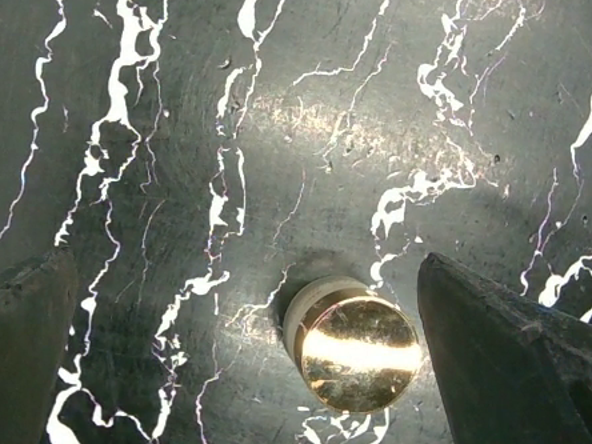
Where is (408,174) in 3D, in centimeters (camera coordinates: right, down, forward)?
(5.9, -2.6, 31.0)

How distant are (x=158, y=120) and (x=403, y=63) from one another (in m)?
0.13

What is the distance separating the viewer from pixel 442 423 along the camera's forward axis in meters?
0.33

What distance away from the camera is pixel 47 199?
273 millimetres

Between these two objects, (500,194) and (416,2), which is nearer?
(416,2)

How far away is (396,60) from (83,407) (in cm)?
24.0

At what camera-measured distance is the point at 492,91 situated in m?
0.32

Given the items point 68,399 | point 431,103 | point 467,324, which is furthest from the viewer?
point 431,103

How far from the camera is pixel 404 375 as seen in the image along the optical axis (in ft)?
0.89

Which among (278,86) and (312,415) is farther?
(312,415)

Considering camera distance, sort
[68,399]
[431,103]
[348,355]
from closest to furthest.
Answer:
[348,355] < [68,399] < [431,103]

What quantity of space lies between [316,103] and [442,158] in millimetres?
74

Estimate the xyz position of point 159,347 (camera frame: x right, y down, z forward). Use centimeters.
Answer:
(-7.0, 6.4, 29.3)

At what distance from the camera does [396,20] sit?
30.0 cm

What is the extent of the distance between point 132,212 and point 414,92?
6.25 inches

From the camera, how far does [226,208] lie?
0.29 metres

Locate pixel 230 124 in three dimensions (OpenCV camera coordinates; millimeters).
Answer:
(-34, -49, 288)

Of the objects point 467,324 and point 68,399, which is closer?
point 467,324

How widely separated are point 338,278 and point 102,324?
0.401 feet

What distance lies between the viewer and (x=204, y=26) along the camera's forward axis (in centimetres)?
28.0

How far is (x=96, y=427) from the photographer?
29.1cm

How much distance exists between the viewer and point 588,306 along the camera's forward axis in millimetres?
341

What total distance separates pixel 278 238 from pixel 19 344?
19.4 cm
